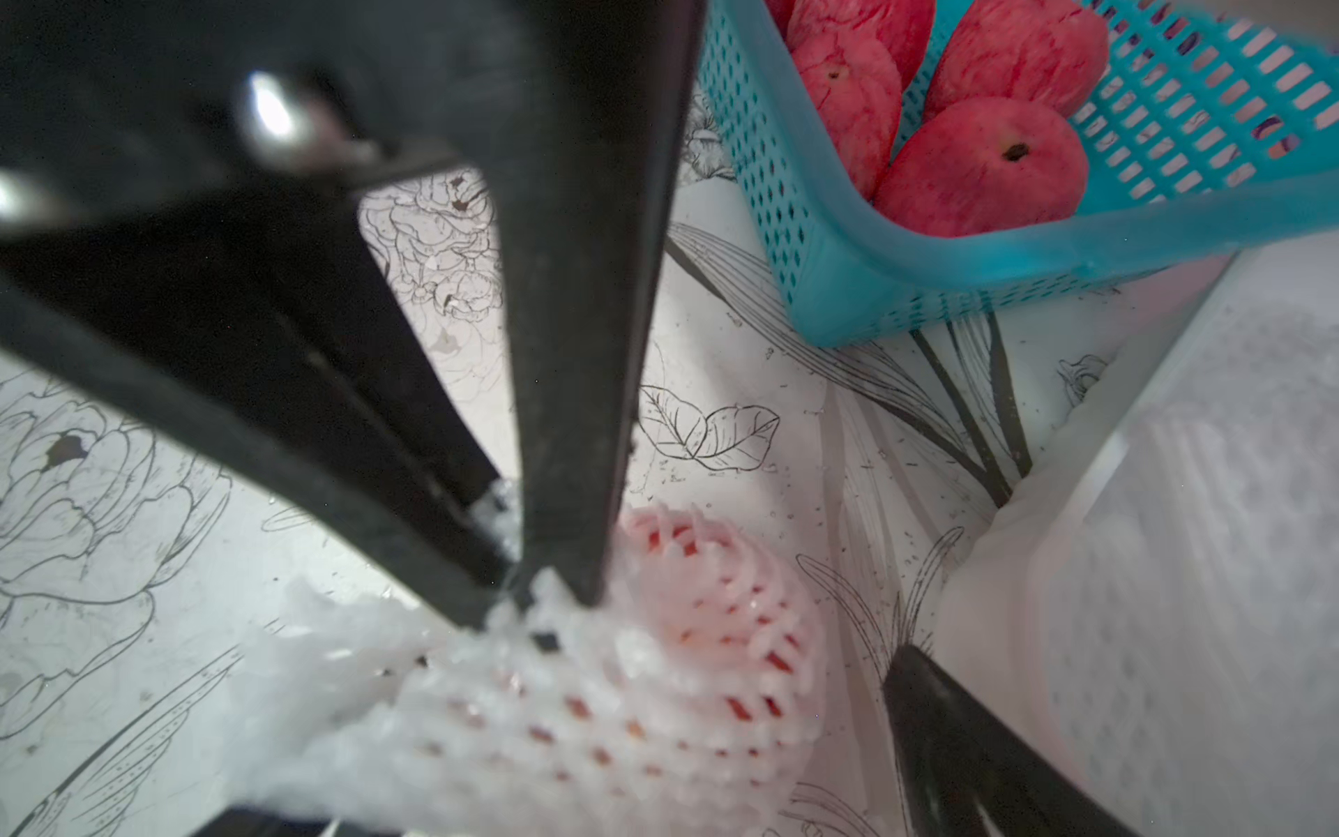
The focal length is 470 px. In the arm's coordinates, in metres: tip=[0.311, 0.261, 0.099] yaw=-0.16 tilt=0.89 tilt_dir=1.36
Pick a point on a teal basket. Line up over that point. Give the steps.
Teal basket: pixel (1211, 141)
Going straight down, the gripper lands at: (645, 661)
Offset right in the picture: about 0.259 m
Offset up in the picture: about 0.207 m
Picture right, in the arm's axes = (cos(yaw), sin(yaw)) = (cos(-0.16), sin(-0.16)) = (0.987, -0.159)
Picture up, in the arm's axes = (-sin(yaw), cos(yaw)) = (0.159, 0.987)
Move = offset right * picture right + offset up * picture up = 0.259 * (0.987, -0.159) + 0.207 * (0.159, 0.987) = (0.289, 0.163) m
New position = tip + move = (0.311, 0.261) + (0.289, 0.163) = (0.600, 0.424) m
Distance to move = sqrt(0.289^2 + 0.163^2) = 0.332 m
Already lined up (within 0.02 m)? 0.332 >= 0.02, so no
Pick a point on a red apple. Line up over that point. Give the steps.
Red apple: pixel (987, 169)
Going straight down, the gripper lands at: (645, 661)
Offset right in the picture: about 0.121 m
Offset up in the picture: about 0.155 m
Picture right, in the arm's axes = (cos(yaw), sin(yaw)) = (cos(-0.16), sin(-0.16)) = (0.987, -0.159)
Picture up, in the arm's axes = (-sin(yaw), cos(yaw)) = (0.159, 0.987)
Move = offset right * picture right + offset up * picture up = 0.121 * (0.987, -0.159) + 0.155 * (0.159, 0.987) = (0.144, 0.134) m
New position = tip + move = (0.311, 0.261) + (0.144, 0.134) = (0.455, 0.395) m
Distance to move = sqrt(0.144^2 + 0.134^2) = 0.197 m
Already lined up (within 0.02 m)? 0.197 >= 0.02, so no
